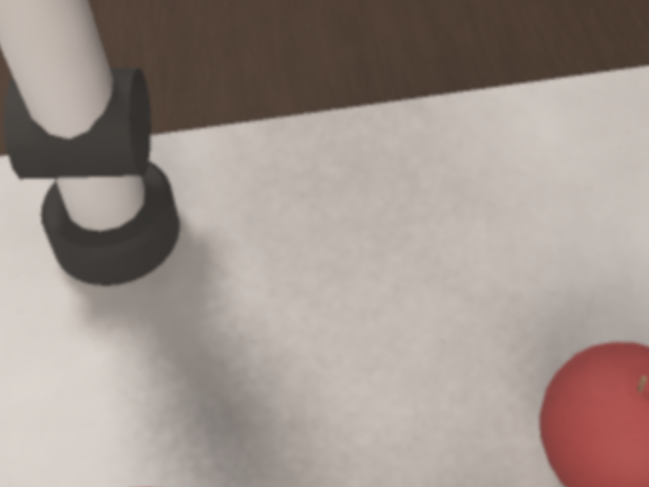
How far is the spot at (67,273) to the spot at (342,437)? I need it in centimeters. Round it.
It's about 18 centimetres.
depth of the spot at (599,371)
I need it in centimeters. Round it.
The camera is 46 centimetres from the spot at (599,371).
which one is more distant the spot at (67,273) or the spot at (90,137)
The more distant is the spot at (67,273).
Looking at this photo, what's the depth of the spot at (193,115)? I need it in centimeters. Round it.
About 174 centimetres.
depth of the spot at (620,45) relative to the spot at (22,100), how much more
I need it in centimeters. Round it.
Looks like 130 centimetres.
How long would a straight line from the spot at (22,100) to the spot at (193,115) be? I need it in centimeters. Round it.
They're about 126 centimetres apart.
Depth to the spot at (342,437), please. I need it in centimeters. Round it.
The spot at (342,437) sits about 52 centimetres away.
